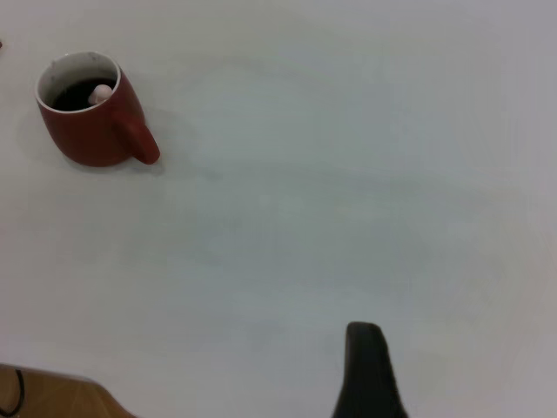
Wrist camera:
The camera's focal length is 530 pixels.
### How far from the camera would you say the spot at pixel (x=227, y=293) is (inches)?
19.8

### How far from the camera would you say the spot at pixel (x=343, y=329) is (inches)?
19.2

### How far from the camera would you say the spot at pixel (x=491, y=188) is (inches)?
22.1

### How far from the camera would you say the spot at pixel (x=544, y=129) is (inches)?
23.6

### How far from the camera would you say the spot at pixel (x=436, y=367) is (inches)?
18.5

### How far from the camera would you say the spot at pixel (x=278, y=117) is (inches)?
23.9

